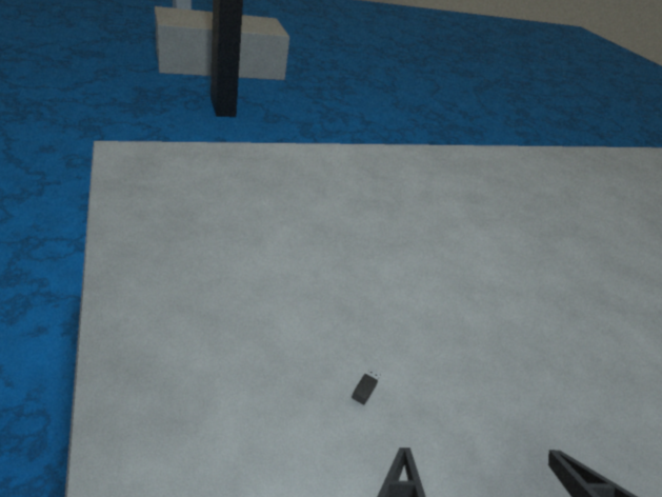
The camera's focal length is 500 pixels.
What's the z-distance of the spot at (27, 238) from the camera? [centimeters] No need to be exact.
It's roughly 146 cm from the lens.
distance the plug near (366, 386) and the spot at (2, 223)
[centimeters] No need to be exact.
Just about 145 cm.
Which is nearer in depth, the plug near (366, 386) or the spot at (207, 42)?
That's the plug near (366, 386).
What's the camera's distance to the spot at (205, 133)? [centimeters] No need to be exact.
Maybe 215 cm.
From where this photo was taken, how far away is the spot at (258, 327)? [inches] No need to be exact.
The camera is 20 in from the spot at (258, 327).
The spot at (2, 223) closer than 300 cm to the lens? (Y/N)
Y.
